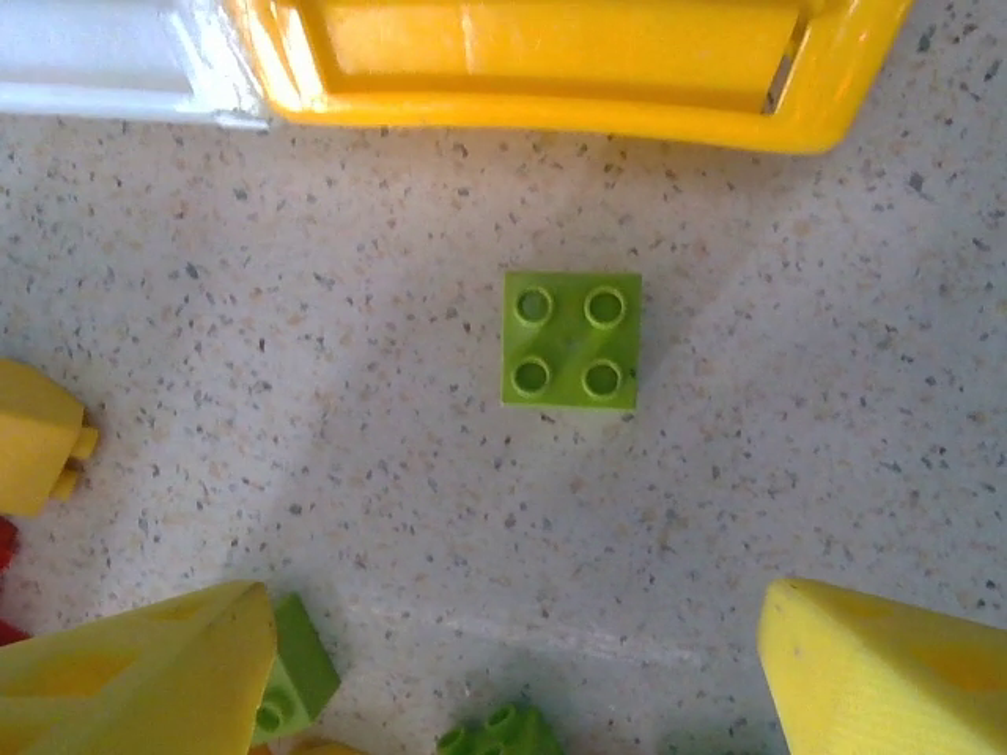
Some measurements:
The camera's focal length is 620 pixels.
Query: Determine whether the square lime brick at (570, 340) is wider than 0.02 m. Answer yes or no.
Result: Yes.
Query: Need depth of the square lime brick at (570, 340) from the camera. I need it in meters. Leave out the unit.
Result: 0.140
